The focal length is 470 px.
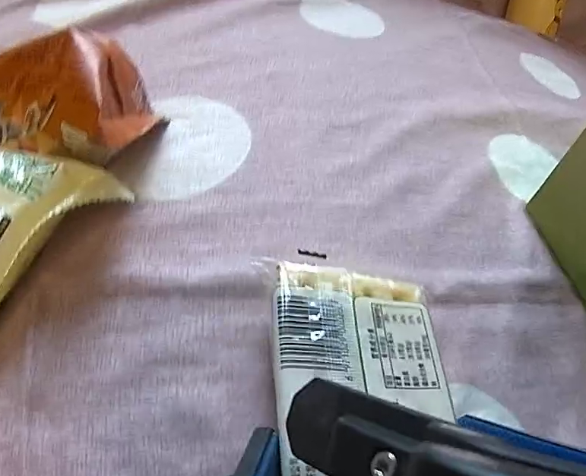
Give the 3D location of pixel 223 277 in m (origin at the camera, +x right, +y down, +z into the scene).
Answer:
(-0.025, 0.014, 0.165)

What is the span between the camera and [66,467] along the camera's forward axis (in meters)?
0.113

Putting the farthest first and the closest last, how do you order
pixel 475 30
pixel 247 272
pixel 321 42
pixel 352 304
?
pixel 475 30 → pixel 321 42 → pixel 247 272 → pixel 352 304

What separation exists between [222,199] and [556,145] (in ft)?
0.775

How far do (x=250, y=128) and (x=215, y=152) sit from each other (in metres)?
0.025

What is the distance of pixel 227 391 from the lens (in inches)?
5.45

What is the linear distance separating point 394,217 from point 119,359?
0.417 feet

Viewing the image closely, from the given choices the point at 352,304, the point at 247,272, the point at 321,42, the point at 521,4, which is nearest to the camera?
the point at 352,304

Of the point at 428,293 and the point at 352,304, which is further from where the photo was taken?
the point at 428,293

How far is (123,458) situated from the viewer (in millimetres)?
118

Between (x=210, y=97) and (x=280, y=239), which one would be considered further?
(x=210, y=97)

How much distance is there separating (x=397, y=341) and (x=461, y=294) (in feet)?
0.198

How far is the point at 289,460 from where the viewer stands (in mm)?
104

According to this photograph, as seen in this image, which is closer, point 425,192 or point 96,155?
point 96,155

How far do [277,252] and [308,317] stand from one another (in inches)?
1.97

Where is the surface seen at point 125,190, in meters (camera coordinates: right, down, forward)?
(-0.062, -0.019, 0.164)

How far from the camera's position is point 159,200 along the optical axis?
7.24 inches

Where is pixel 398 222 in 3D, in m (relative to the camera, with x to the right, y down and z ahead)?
(0.046, -0.007, 0.200)

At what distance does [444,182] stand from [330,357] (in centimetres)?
13.5

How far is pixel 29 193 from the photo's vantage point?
0.140 meters

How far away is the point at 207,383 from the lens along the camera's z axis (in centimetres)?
13.9

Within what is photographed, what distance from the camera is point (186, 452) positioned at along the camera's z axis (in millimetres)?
123

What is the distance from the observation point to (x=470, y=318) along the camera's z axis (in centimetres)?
17.4
